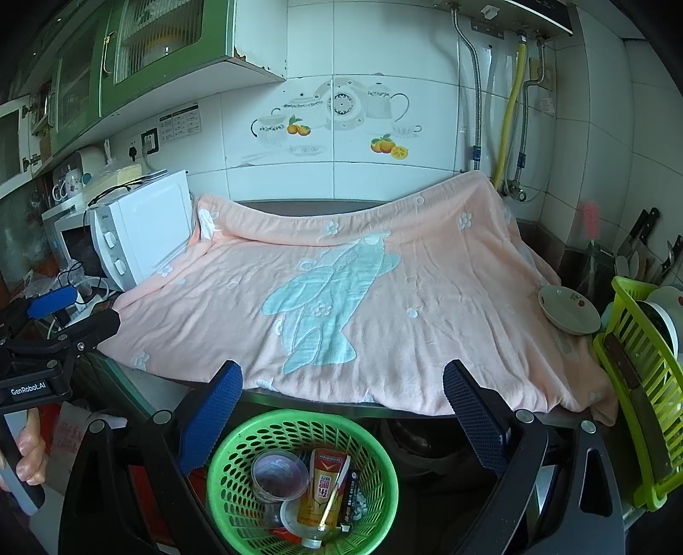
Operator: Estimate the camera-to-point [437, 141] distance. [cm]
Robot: 57.8 cm
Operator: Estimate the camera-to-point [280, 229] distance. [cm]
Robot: 71.4 cm
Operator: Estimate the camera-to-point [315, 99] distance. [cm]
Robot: 54.9 cm
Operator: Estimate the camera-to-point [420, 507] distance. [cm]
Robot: 63.5 cm
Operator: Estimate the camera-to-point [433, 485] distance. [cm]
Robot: 62.2 cm
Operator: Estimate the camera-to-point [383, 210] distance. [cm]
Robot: 66.2 cm
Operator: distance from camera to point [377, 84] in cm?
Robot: 51.0 cm
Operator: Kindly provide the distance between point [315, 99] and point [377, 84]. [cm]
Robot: 16.5 cm
